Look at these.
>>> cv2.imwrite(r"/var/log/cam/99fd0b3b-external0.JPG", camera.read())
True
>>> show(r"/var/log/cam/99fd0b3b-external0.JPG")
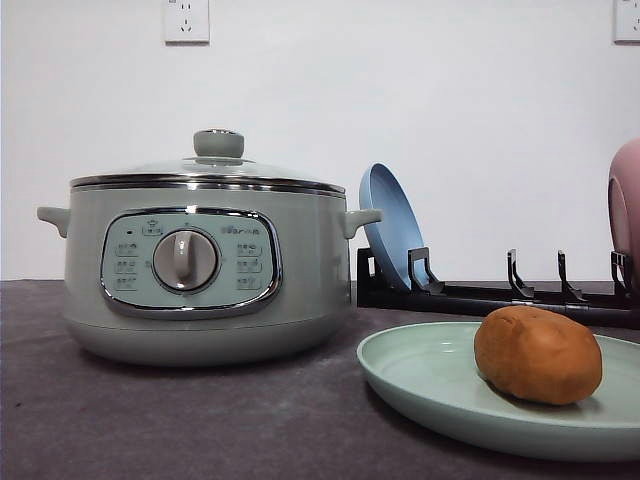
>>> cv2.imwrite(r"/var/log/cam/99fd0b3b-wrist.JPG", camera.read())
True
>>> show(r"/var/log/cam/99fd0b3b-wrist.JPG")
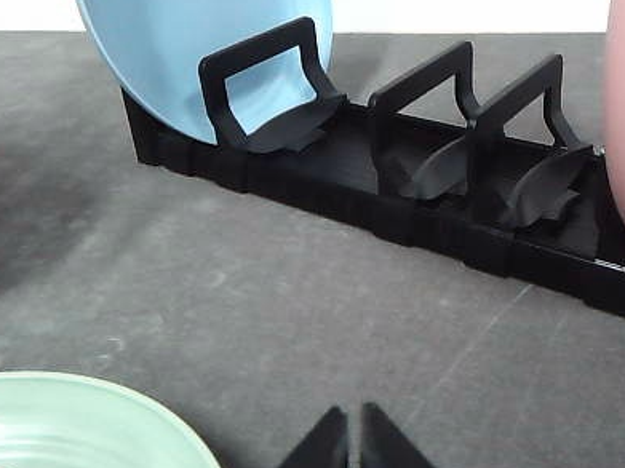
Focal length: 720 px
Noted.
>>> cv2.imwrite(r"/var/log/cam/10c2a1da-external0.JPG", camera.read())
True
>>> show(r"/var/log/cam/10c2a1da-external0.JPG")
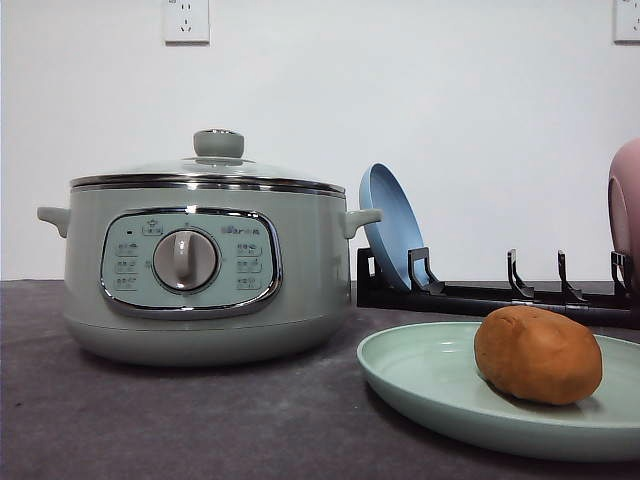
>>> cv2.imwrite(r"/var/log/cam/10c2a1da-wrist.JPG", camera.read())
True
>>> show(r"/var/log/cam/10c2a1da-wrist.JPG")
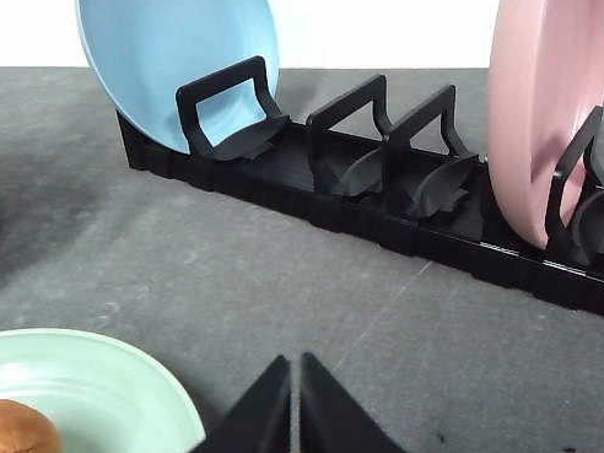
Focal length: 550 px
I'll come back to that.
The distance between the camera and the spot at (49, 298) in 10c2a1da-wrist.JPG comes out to 33.9 centimeters.
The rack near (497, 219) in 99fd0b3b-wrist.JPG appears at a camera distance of 35.9 centimeters.
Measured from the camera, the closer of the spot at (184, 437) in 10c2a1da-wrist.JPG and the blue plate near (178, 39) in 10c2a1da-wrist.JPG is the spot at (184, 437) in 10c2a1da-wrist.JPG.
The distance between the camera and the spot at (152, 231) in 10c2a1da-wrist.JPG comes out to 40.2 centimeters.
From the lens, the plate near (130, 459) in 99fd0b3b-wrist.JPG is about 26.1 centimeters away.
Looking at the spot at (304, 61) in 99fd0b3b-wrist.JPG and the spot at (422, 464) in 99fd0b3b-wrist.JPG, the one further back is the spot at (304, 61) in 99fd0b3b-wrist.JPG.
